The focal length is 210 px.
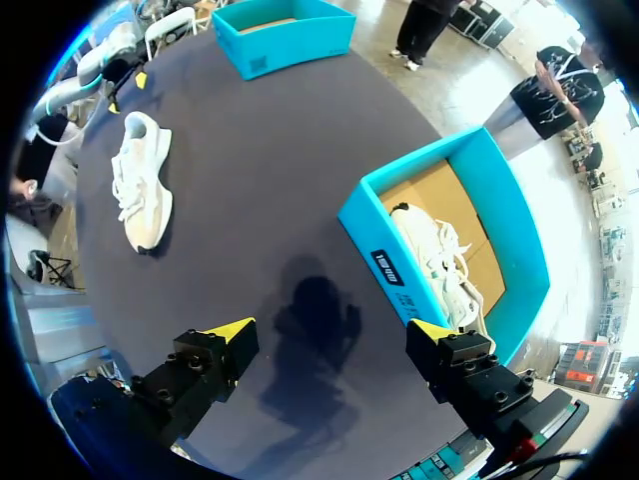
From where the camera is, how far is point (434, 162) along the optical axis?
0.362m

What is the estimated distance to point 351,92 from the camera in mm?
392

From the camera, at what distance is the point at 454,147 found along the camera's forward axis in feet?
0.996

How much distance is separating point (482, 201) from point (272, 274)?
1.451 ft

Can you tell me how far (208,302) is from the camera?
29.9cm

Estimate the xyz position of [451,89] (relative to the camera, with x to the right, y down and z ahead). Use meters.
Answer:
(1.302, -1.723, 1.561)

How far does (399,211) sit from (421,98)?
1.838 metres

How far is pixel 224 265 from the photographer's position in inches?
12.25

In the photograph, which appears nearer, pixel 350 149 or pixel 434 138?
pixel 350 149

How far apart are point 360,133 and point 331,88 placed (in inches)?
5.84

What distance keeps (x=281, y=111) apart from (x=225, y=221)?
0.250 m

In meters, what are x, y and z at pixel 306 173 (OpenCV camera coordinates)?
(-0.048, -0.126, 0.350)

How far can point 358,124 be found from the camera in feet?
1.249

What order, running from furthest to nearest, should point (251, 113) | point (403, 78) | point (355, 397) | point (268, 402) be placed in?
point (403, 78) > point (251, 113) > point (355, 397) > point (268, 402)

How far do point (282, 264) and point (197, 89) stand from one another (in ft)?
1.655

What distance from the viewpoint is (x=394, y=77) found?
4.662 ft

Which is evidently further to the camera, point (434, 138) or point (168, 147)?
point (434, 138)

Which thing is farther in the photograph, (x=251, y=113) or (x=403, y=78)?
(x=403, y=78)

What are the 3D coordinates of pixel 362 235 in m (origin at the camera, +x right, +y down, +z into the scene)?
(0.041, -0.015, 0.293)

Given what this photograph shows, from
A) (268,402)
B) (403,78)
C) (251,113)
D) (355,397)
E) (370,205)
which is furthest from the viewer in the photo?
(403,78)

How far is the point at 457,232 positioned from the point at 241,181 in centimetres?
42.7

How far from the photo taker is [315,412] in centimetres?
30.0

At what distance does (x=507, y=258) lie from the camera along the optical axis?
35.6cm
